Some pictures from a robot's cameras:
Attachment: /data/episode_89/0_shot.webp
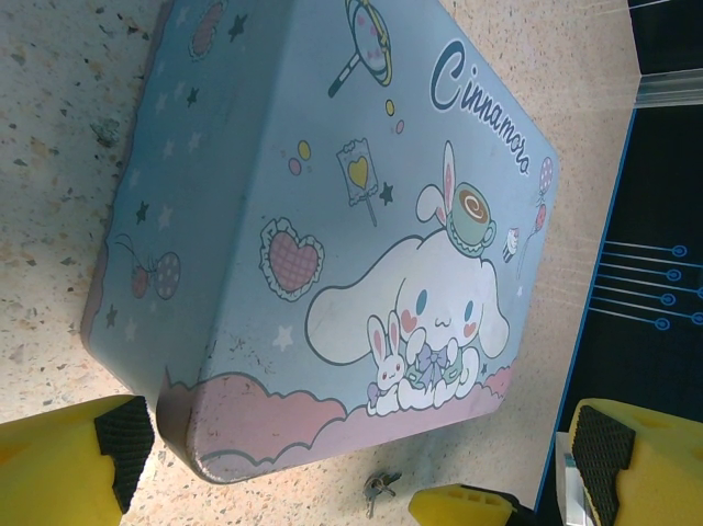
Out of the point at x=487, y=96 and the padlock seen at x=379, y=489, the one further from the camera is the padlock seen at x=379, y=489.
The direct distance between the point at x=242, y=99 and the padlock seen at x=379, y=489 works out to 10.5 inches.
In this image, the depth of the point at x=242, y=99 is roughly 3.6 inches.
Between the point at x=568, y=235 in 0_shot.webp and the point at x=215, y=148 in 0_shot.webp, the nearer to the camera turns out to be the point at x=215, y=148 in 0_shot.webp.
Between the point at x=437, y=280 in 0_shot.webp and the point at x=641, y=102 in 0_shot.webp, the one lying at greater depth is the point at x=641, y=102 in 0_shot.webp.
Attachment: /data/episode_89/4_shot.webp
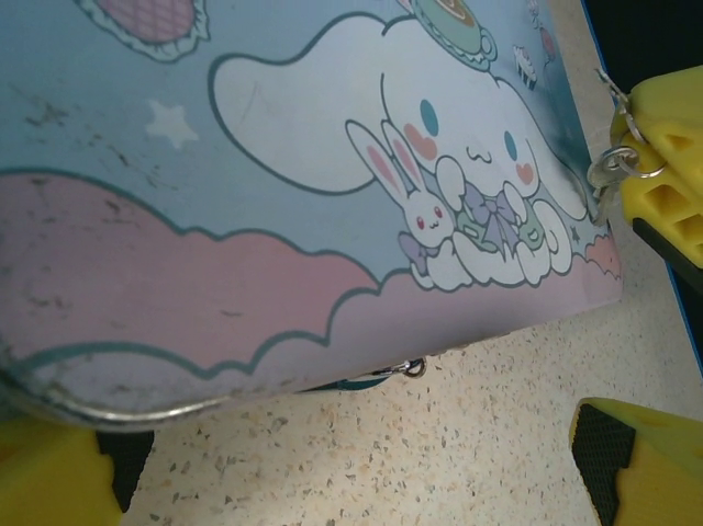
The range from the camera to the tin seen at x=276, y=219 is 2.2 inches.
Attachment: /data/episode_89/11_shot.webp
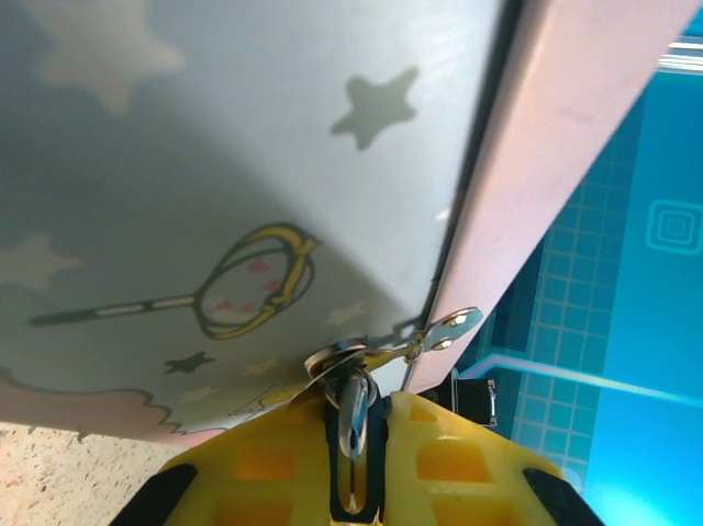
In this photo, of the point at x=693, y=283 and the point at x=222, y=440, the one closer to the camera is the point at x=222, y=440.
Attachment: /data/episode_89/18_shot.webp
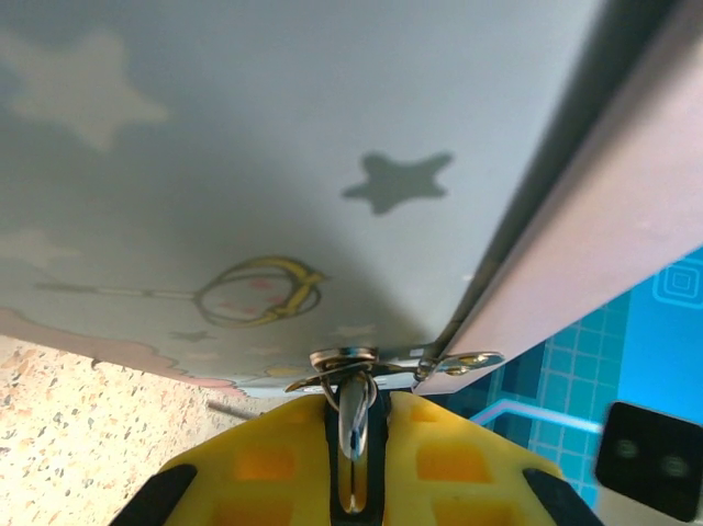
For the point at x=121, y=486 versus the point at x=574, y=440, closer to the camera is the point at x=121, y=486.
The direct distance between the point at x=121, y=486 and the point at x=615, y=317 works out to 27.4 inches.
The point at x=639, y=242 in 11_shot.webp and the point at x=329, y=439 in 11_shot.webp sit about 28.0 inches from each other.
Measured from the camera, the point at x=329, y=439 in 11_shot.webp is 2.8 inches away.
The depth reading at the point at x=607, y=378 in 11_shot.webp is 24.4 inches.
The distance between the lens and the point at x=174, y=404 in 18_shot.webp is 7.2 inches.
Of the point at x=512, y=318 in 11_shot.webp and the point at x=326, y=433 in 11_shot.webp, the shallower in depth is the point at x=326, y=433 in 11_shot.webp.
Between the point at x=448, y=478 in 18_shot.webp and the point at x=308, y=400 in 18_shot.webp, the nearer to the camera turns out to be the point at x=448, y=478 in 18_shot.webp.
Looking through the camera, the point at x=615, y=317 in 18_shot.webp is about 25.6 inches away.
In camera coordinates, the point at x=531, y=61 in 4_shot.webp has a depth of 5.4 inches.
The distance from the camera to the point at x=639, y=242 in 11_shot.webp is 24.9 inches.
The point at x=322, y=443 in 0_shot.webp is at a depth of 4.4 inches.
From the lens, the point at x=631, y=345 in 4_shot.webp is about 14.1 inches away.
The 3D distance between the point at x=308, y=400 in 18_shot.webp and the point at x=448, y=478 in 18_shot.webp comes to 1.3 inches.
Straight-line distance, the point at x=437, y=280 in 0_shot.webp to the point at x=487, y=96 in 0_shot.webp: 2.5 inches.
